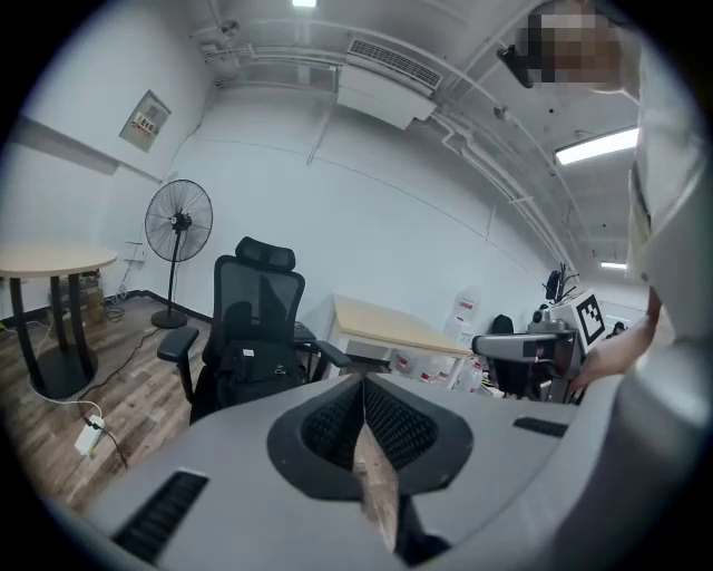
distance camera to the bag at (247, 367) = 0.58 metres
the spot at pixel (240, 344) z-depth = 0.66 metres
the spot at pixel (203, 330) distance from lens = 1.42 metres
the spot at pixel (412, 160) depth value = 1.76 metres
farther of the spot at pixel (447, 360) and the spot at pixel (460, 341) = the spot at pixel (460, 341)
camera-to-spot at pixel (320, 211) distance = 1.66 metres
